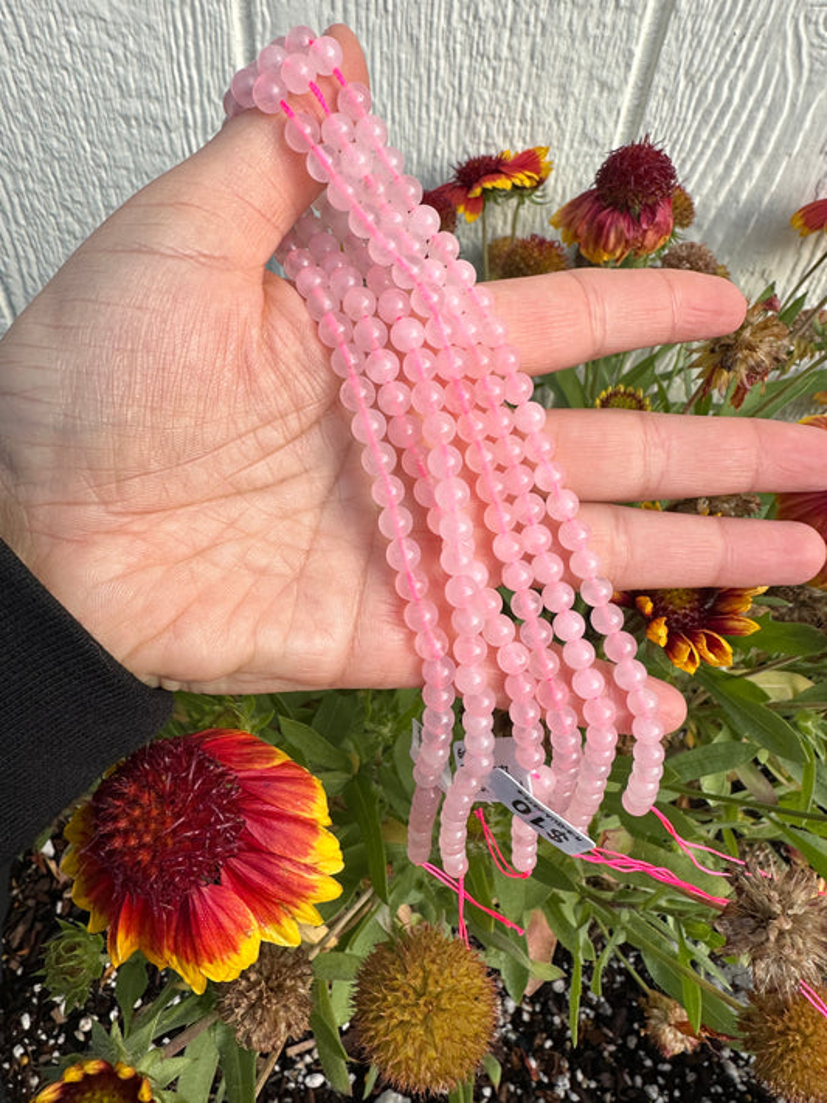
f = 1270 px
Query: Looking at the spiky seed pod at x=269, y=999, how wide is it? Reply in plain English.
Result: The real width of the spiky seed pod at x=269, y=999 is roughly 27 millimeters.
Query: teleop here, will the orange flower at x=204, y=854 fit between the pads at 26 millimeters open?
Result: nope
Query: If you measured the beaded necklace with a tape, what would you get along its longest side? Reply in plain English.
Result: At full length, the beaded necklace measures close to 219 millimeters.
